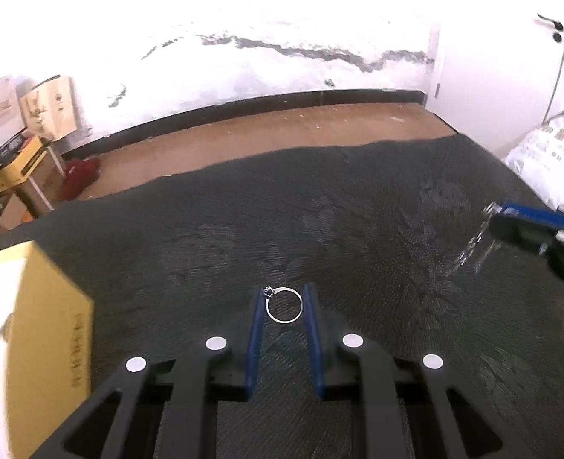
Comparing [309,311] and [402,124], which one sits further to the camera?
[402,124]

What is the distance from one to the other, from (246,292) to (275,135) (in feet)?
3.81

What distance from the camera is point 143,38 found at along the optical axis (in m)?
0.92

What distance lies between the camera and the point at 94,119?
1122 mm

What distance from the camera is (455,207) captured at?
0.30 meters

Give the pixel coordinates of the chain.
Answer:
(471, 249)

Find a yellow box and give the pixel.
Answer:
(15, 334)

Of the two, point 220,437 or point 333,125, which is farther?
point 333,125

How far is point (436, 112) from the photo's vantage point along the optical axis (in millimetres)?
1465

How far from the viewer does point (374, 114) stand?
4.695 feet

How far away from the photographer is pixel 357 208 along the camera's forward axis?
30.1cm

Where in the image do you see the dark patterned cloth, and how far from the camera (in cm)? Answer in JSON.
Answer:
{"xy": [365, 223], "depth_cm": 28.5}

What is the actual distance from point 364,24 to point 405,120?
0.65 m

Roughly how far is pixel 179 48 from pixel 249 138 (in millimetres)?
628

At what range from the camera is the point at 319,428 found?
15.6cm

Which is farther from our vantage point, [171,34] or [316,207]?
[171,34]

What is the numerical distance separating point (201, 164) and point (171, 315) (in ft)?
3.36

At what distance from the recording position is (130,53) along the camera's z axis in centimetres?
94.4

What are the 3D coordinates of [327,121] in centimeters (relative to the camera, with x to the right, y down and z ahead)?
(25.4, -59.6, 135.8)

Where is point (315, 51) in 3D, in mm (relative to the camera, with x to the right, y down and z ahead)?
(189, -1000, 1220)

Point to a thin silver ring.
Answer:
(284, 305)
